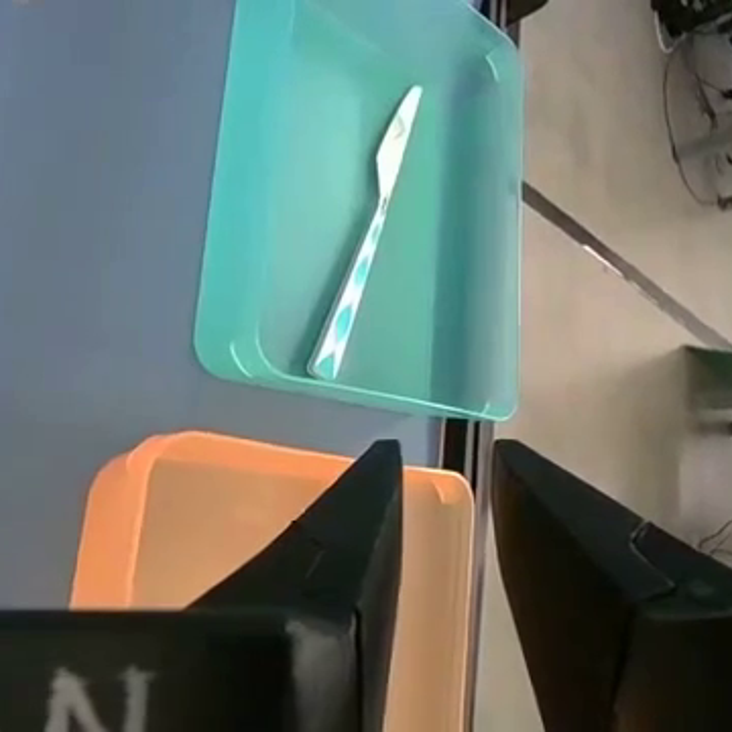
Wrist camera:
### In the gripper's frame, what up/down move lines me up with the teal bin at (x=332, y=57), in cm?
up by 9.0 centimetres

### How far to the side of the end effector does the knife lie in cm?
left by 4.9 centimetres

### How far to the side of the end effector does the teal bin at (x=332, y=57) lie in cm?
left by 5.3 centimetres

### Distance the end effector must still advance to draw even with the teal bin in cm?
35.4 centimetres

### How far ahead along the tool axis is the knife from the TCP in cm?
25.8 centimetres

